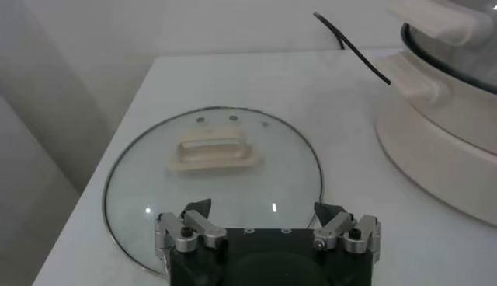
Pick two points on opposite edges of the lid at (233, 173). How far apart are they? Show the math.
Physical size ≈ 28.3 cm
Edge pixels: (104, 215), (312, 149)
Size in pixels = √((312 − 104)² + (215 − 149)²) = 218 px
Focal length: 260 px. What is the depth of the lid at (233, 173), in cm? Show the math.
Distance = focal length × physical size / size in pixels = 260 × 28.3 / 218 = 33.8 cm
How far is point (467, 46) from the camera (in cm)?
21.9
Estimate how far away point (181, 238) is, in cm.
14.1
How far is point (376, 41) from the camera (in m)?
0.625
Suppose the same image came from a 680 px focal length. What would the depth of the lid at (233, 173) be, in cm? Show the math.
Distance = focal length × physical size / size in pixels = 680 × 28.3 / 218 = 88.3 cm
